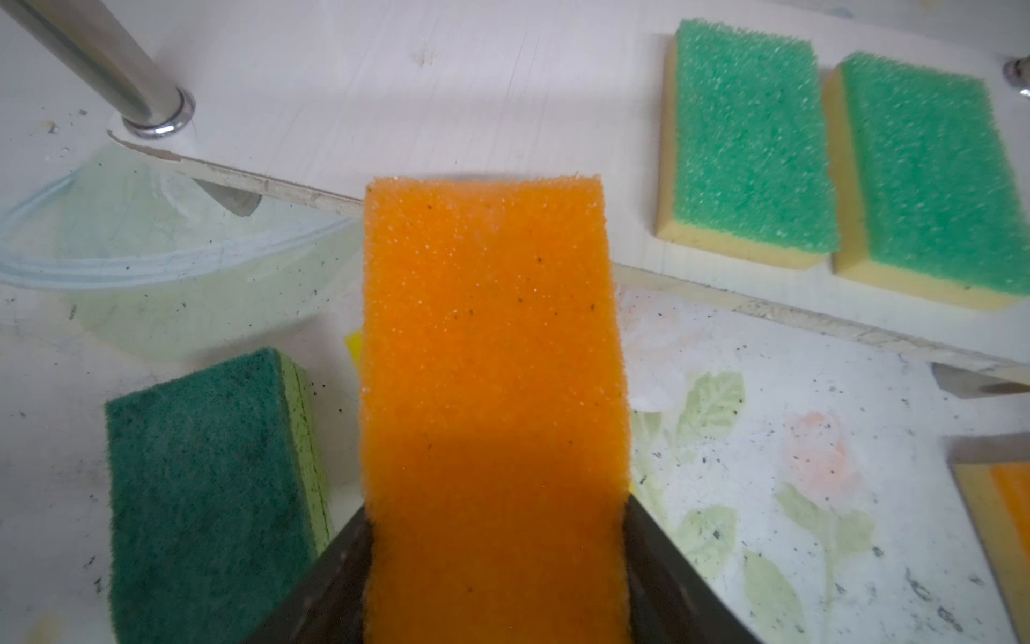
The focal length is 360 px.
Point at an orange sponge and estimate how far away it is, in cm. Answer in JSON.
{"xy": [495, 410], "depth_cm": 8.8}
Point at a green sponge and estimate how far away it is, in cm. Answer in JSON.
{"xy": [745, 202], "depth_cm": 15.1}
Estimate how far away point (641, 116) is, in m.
0.190
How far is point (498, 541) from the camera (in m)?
0.081
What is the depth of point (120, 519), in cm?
14.0
